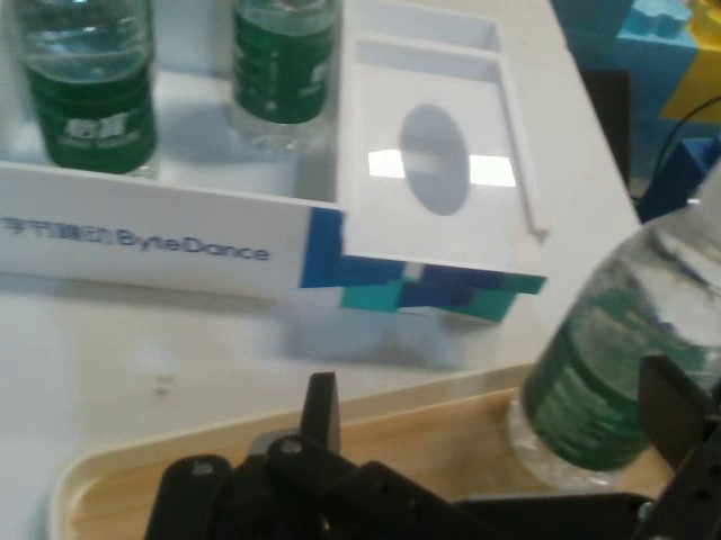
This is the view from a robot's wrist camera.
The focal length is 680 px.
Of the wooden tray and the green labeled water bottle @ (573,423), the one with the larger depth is the wooden tray.
